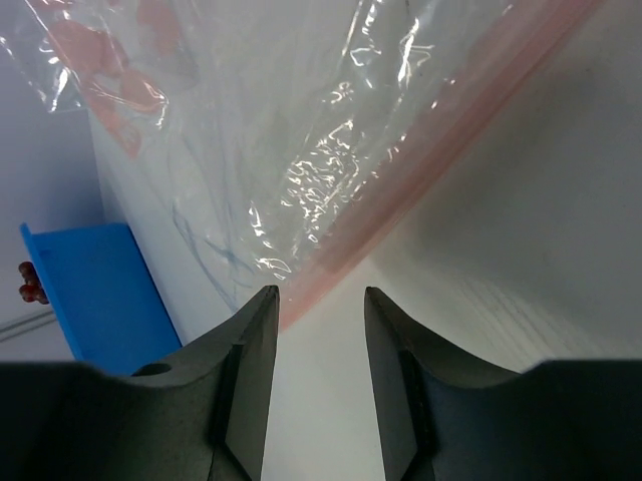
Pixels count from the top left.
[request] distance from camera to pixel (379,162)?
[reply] 154 millimetres
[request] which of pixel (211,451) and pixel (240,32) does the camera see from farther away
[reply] pixel (240,32)
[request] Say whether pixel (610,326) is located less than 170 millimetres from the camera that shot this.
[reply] yes
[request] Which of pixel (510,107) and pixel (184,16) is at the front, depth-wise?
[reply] pixel (510,107)
